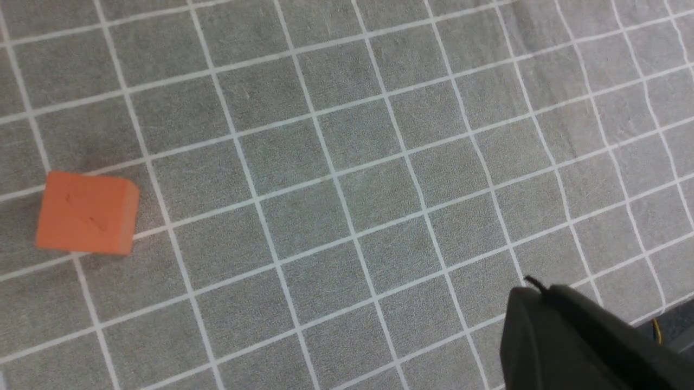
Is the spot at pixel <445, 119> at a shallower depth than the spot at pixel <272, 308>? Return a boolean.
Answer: false
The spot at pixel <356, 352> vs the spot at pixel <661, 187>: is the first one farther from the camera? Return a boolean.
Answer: false
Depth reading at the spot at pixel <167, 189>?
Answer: 267 millimeters
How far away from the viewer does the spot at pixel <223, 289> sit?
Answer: 269 millimeters
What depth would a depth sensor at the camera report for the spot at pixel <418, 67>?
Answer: 315 millimeters
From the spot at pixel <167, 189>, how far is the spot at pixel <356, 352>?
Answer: 140 millimeters
